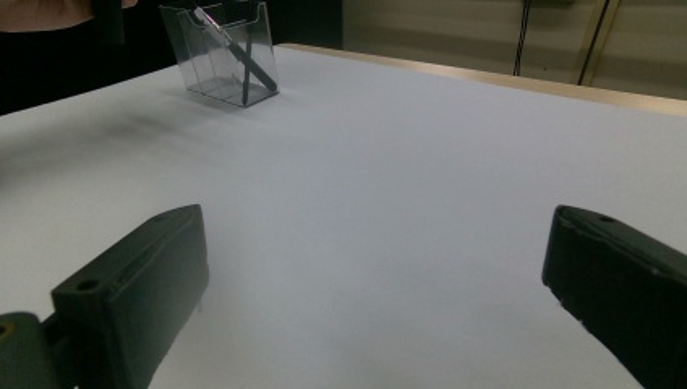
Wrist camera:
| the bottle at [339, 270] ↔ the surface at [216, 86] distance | not in frame |
| pixel of the holder | [213, 75] |
| depth at the surface at [269, 214] | 24.7 centimeters |
